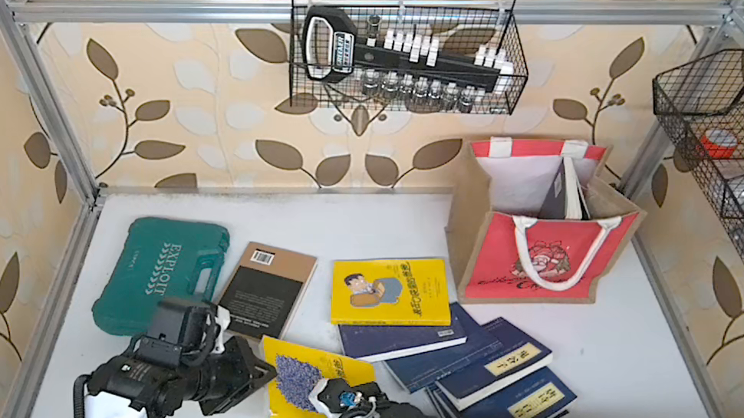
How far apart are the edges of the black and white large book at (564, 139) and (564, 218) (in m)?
0.16
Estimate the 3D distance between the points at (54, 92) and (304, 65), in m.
0.51
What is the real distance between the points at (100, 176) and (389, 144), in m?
0.63
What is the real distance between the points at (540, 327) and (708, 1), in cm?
60.2
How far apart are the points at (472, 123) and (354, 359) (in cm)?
53.5
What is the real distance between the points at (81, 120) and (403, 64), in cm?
66.4
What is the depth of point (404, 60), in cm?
84.4
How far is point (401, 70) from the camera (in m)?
0.87
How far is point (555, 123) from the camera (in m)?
1.12
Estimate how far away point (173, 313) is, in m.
0.63
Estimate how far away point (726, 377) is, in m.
0.96
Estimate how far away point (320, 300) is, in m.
1.05
